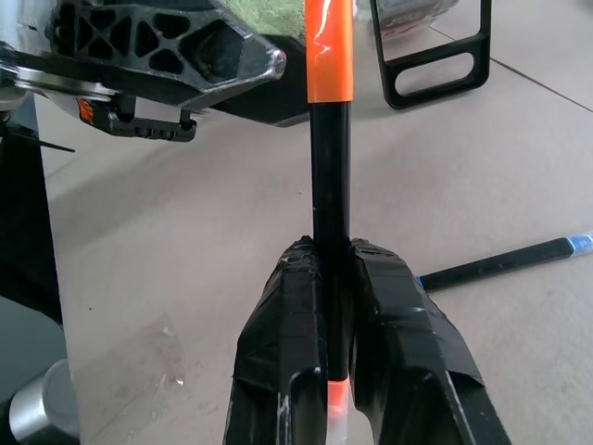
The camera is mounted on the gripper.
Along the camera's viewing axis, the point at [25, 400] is 34.4 cm out.
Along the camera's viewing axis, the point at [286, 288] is 7.0 cm out.
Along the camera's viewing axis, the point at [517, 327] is 18.5 cm out.
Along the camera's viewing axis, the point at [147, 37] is 8.6 cm out.
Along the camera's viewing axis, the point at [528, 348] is 17.9 cm out.
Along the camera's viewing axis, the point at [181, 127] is 14.5 cm out.
